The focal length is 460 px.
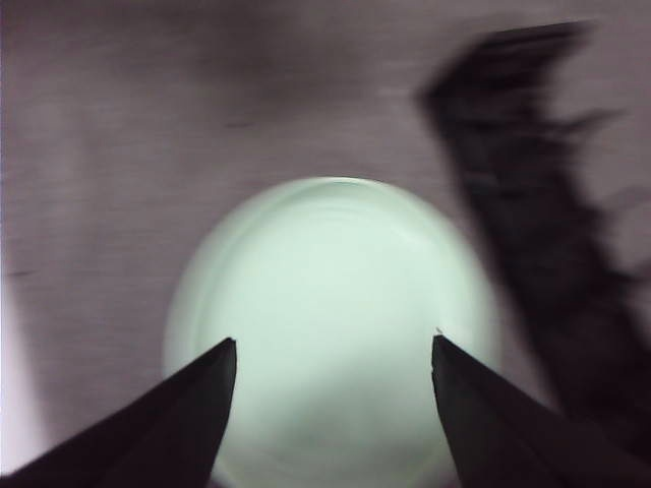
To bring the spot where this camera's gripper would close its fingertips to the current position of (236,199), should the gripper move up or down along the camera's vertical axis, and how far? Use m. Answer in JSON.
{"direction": "up", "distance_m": 0.058}

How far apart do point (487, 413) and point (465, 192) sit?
30.8cm

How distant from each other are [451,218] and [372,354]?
0.429 ft

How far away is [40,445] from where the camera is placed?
231 mm

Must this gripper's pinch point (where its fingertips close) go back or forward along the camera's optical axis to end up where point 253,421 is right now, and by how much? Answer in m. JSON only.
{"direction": "forward", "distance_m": 0.148}

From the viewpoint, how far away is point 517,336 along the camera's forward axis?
367 millimetres

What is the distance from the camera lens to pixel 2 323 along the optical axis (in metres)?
0.238

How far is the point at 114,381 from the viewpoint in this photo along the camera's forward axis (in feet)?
0.824

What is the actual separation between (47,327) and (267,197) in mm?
148

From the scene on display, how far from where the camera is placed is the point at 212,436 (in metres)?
0.103

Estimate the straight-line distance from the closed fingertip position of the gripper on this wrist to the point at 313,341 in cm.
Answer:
17.7

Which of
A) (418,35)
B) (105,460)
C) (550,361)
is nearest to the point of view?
(105,460)

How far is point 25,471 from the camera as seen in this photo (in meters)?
0.068

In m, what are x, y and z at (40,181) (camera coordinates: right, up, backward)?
(-0.167, 0.035, -0.262)

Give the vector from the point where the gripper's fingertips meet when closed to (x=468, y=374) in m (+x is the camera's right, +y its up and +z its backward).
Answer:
(0.027, 0.002, 0.026)

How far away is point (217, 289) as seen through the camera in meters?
0.283

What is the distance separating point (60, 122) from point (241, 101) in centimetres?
11.4

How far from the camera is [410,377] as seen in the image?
0.316m

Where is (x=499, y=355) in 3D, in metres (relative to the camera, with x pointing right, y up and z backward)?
(0.129, -0.088, -0.357)

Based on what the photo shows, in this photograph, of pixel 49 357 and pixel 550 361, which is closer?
pixel 49 357

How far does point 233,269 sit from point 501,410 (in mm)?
228

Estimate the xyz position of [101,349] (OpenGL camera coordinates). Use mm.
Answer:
(-127, -59, -253)

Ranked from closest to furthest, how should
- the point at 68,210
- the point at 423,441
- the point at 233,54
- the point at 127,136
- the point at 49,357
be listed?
the point at 49,357 → the point at 68,210 → the point at 127,136 → the point at 423,441 → the point at 233,54

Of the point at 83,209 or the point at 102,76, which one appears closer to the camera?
the point at 83,209

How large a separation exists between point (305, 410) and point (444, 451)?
10.6 centimetres

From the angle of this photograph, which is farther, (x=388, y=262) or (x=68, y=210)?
(x=388, y=262)

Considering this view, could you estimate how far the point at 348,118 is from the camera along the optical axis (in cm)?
35.7
